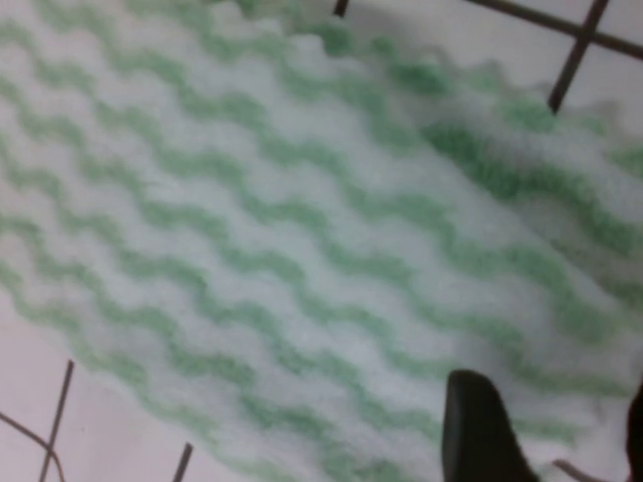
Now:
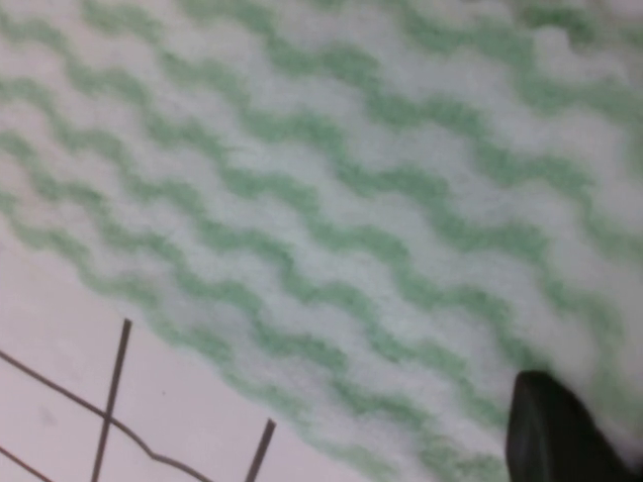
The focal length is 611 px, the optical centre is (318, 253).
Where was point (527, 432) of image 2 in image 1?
on the gripper
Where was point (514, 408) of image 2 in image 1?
on the gripper
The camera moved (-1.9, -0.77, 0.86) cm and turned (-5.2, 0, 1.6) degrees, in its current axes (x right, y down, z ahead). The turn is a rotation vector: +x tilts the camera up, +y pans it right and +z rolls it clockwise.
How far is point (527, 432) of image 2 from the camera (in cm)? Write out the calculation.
In image 1: it moves with the camera, so can't triangulate
Depth by eye ~ 10.6 cm
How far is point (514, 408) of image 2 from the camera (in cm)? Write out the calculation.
In image 1: it moves with the camera, so can't triangulate
Depth by eye ~ 11.6 cm
